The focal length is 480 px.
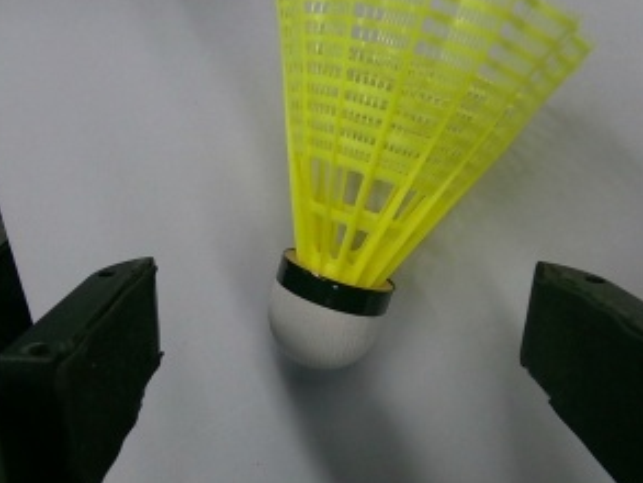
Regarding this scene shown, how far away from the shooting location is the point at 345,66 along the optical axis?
0.277 feet

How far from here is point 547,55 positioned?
0.082 m

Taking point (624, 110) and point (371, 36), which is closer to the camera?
point (371, 36)

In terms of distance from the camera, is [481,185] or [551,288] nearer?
[551,288]

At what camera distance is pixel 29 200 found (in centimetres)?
15.3

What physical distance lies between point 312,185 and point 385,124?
20 millimetres

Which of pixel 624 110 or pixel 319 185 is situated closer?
pixel 319 185

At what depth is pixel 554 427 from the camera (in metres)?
0.110

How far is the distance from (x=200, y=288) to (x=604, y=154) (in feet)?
0.360

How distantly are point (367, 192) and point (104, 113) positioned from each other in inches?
4.22

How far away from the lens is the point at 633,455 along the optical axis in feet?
0.221

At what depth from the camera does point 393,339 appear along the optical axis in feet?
0.397

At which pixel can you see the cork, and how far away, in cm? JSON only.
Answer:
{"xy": [332, 319], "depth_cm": 10.0}

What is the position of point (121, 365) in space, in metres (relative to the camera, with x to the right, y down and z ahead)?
(-0.032, 0.020, 0.073)

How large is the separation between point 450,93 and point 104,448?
0.078 metres

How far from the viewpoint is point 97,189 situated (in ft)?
0.488

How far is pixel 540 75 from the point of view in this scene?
0.276 ft

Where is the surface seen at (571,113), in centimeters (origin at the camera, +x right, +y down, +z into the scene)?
(6.3, -3.2, 12.4)
